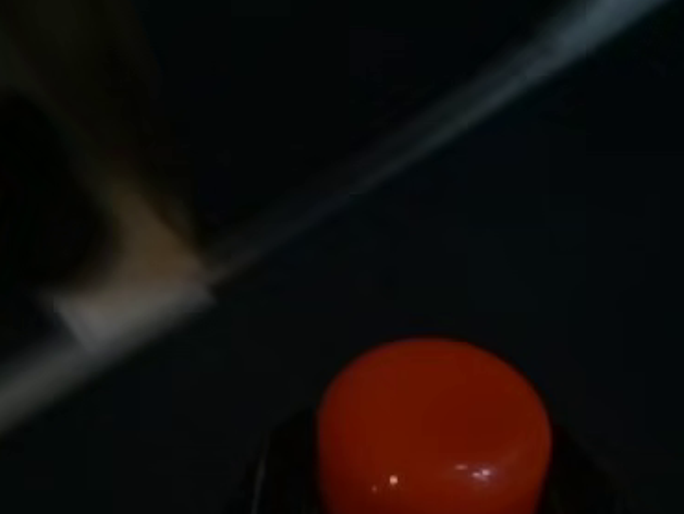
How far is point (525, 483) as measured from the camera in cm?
7.3

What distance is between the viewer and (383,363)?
0.084 m

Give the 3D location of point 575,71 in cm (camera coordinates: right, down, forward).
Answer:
(23.3, -18.5, 74.8)

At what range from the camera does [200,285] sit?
2.062 feet

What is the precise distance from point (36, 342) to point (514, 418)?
59.1 cm

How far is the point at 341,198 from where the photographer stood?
0.660 meters

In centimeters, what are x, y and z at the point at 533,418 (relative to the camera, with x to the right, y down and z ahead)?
(2.0, 1.7, 7.8)

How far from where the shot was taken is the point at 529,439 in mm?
75

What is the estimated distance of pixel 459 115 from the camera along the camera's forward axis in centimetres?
69.2

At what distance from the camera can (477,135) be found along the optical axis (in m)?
0.693

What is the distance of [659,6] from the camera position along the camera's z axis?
2.684 feet

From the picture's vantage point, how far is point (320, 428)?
0.264ft

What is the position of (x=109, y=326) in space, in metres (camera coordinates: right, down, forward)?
(-0.189, 0.056, 0.613)
